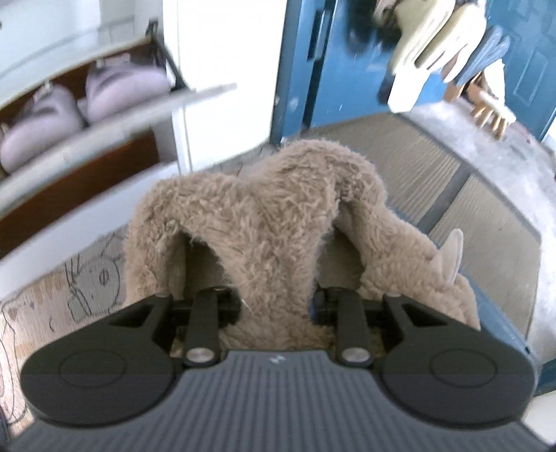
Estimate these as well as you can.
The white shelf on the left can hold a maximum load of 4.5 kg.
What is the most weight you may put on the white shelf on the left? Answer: 4.5 kg
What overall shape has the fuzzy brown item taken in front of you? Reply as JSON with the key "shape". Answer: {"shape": "arched"}
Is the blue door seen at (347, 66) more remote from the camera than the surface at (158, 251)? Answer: Yes.
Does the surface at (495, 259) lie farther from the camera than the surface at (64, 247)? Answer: Yes.
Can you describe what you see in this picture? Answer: A dark gripper holds a fuzzy brown item in front of a white shelf with greyish-purple footwear on it, with blue doors or panels in the background.
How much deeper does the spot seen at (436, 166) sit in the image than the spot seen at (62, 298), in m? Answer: 0.395 metres.
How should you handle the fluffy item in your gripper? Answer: Keep a gentle but steady grip so the soft fabric doesn't slip or get pulled.
